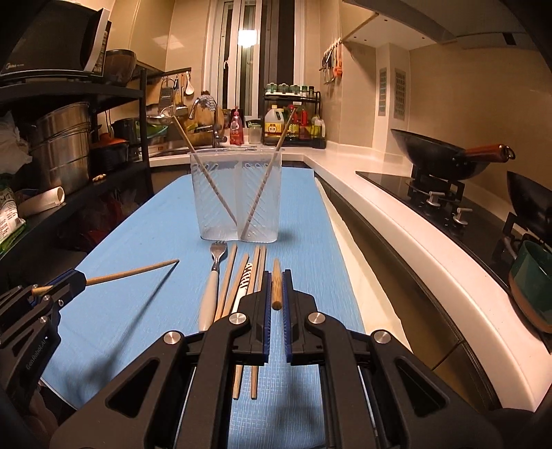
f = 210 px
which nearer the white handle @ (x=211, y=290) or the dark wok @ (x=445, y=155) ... the white handle
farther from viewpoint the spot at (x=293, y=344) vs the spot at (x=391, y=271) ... the spot at (x=391, y=271)
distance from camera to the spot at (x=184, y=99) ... 126.8 cm
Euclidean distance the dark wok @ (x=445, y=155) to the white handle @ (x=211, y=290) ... 56.6 cm
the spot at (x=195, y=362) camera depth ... 6.4 cm
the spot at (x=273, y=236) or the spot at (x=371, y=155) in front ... the spot at (x=273, y=236)
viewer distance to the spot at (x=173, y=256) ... 31.4 cm
